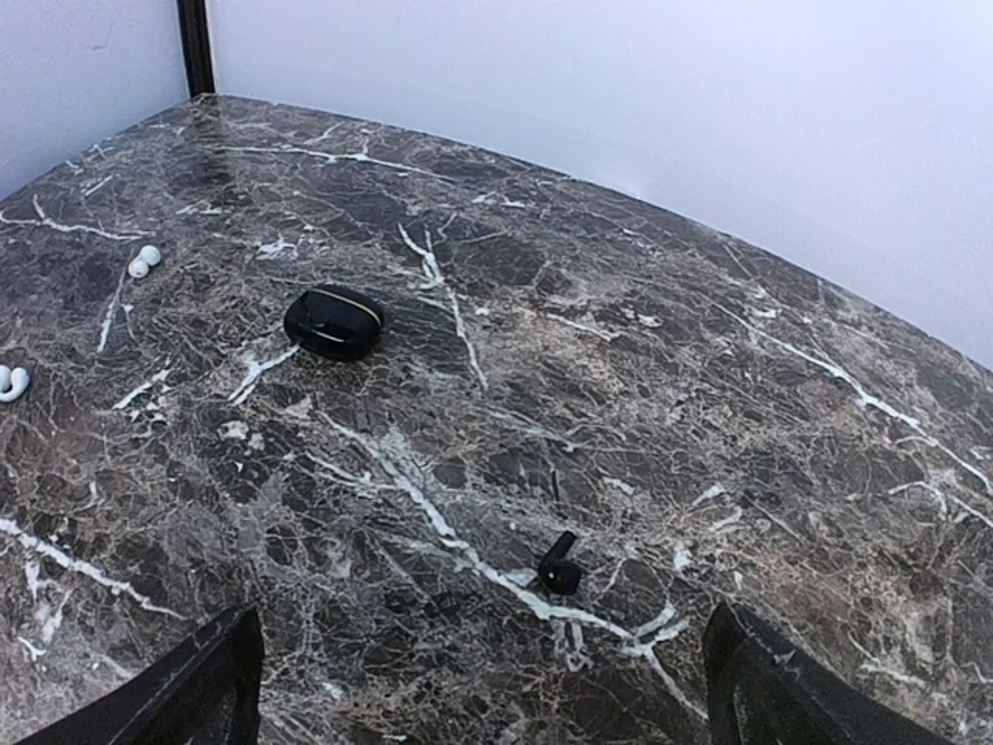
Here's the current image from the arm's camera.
**Question:** How far away from the fingertips is the small black case at (x=332, y=318)? No need to be exact.
**Answer:** Approximately 215 millimetres

**Question:** Exercise: find the lateral displacement from the fingertips to the white earbud at (x=16, y=381). No need to be exact.
**Answer:** Left by 285 millimetres

**Question:** Measured only along the gripper's pointing direction, how far away from the fingertips is the white earbud at (x=16, y=381)? No need to be exact.
**Answer:** Approximately 151 millimetres

